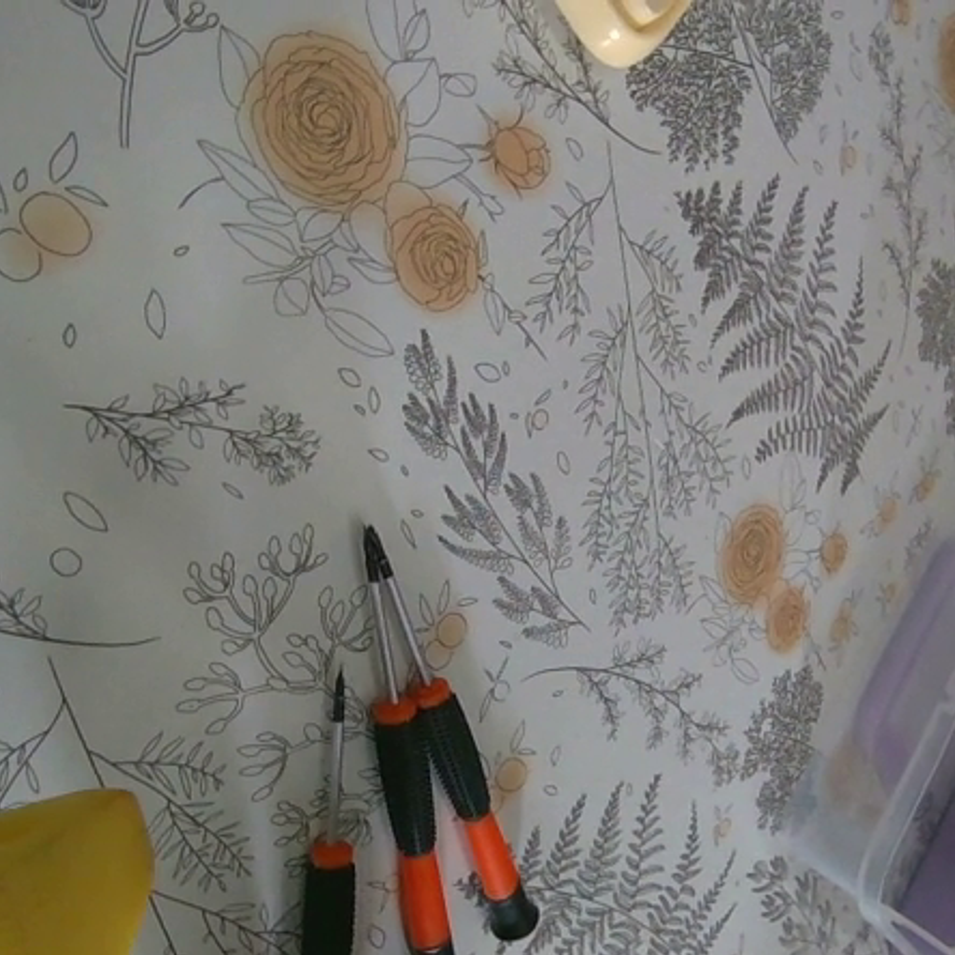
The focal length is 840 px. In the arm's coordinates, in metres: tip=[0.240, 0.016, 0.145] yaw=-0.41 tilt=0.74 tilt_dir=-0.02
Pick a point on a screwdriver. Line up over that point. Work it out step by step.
Screwdriver: at (452, 751)
Going straight down, the gripper lands at: (188, 587)
Error right in the image ≈ 0.063 m
Error up in the image ≈ -0.058 m
Image right, in the arm's axes = (cos(yaw), sin(yaw)) = (cos(-0.41), sin(-0.41)) = (0.917, -0.399)
Image up, in the arm's axes = (-sin(yaw), cos(yaw)) = (0.399, 0.917)
Move = error right × image right + error up × image up = 0.063 × (0.917, -0.399) + (-0.058) × (0.399, 0.917) = (0.035, -0.078) m
New position = tip + move = (0.240, 0.016) + (0.035, -0.078) = (0.275, -0.062) m
Distance to move = √(0.035² + (-0.078)²) = 0.085 m
Lined up to begin with (within 0.02 m)? 0.085 ≥ 0.02, so no
